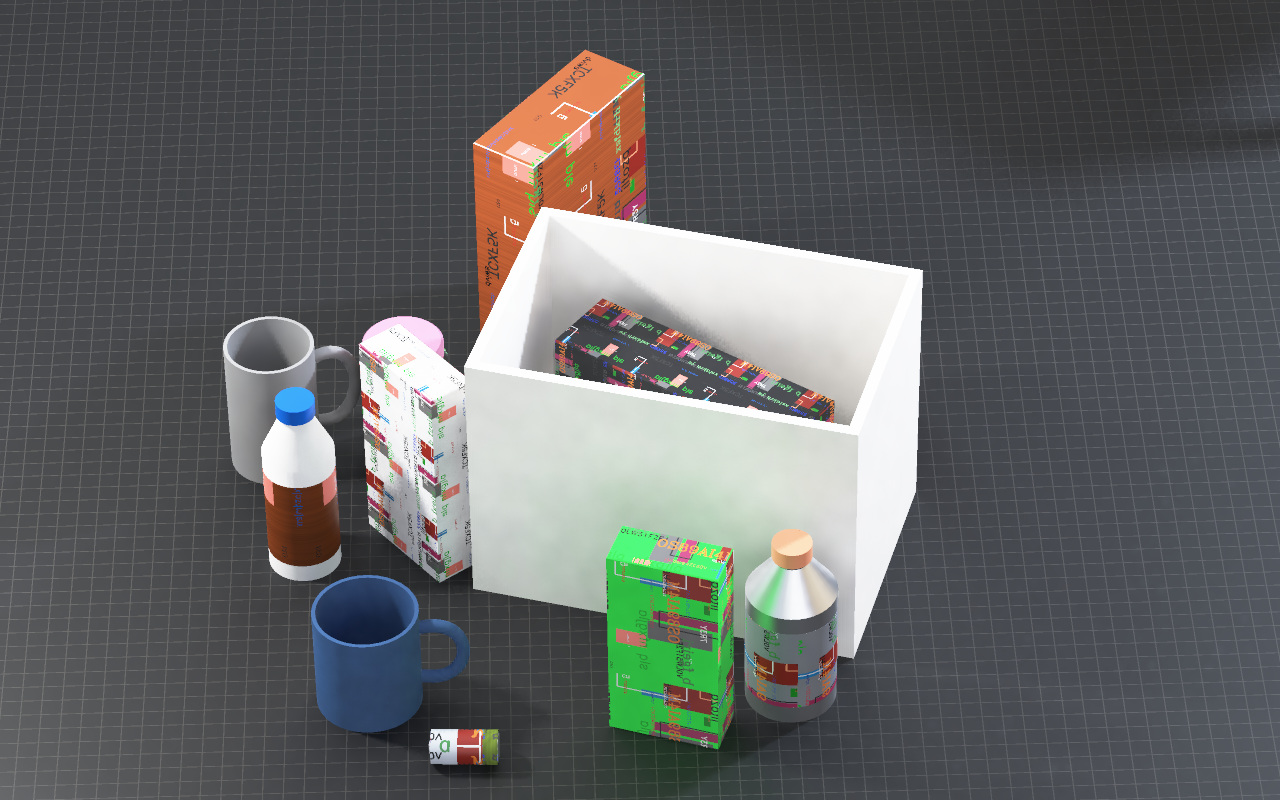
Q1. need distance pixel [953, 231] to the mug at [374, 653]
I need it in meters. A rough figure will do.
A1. 0.8 metres.

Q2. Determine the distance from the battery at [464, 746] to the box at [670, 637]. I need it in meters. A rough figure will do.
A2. 0.2 metres.

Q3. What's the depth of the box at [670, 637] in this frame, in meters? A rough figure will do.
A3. 3.8 metres.

